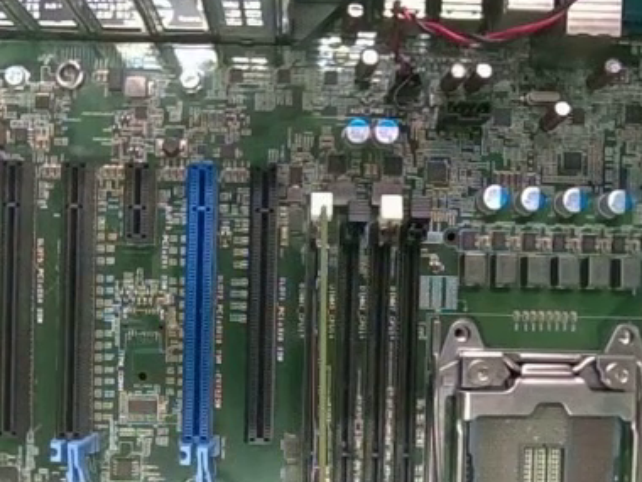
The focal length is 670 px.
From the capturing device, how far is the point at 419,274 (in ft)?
0.739

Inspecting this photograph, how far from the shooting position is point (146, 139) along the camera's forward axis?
0.741ft

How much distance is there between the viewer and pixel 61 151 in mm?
224

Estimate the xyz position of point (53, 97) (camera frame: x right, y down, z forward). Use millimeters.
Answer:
(-90, -48, 225)

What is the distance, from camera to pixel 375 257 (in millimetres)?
224

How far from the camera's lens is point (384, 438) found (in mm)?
220

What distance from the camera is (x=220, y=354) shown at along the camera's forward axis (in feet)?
0.723

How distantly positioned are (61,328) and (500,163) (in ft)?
0.519

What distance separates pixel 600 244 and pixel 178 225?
14.3 cm

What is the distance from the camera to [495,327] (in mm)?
226

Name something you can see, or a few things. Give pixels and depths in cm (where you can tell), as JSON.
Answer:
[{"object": "socket", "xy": [544, 464], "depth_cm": 22.1}, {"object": "ram", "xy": [325, 372]}]

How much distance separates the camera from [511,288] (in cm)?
22.8

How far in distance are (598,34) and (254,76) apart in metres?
0.108

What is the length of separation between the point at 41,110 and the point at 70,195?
31mm

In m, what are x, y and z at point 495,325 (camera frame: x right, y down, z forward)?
(0.059, 0.029, 0.226)
